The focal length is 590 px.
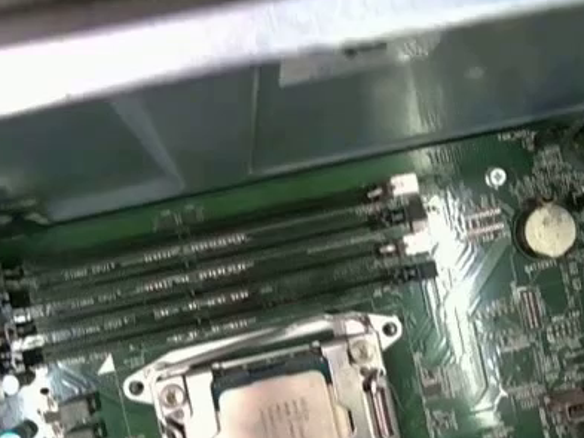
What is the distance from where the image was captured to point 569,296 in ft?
0.734

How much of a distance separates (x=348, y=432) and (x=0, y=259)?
0.137 meters

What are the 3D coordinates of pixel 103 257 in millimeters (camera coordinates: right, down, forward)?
(-67, 14, 208)

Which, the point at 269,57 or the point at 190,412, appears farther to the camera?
the point at 190,412

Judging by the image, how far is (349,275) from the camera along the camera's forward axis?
0.214 m

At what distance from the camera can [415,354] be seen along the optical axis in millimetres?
216

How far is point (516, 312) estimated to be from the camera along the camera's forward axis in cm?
22.1

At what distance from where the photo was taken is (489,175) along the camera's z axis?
224mm

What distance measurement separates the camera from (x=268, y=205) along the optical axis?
8.45 inches

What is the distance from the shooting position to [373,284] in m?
0.215

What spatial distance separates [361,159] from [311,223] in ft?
0.098

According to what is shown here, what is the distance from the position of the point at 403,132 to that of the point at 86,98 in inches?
5.55

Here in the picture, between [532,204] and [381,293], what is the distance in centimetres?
6.7

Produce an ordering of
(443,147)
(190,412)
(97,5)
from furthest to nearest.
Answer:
(443,147) → (190,412) → (97,5)

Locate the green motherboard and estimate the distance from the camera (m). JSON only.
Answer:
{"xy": [523, 358], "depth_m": 0.220}

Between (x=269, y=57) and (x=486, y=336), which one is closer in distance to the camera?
(x=269, y=57)

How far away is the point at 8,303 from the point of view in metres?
0.195

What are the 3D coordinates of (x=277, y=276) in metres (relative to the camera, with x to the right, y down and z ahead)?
(-0.005, 0.021, 0.212)
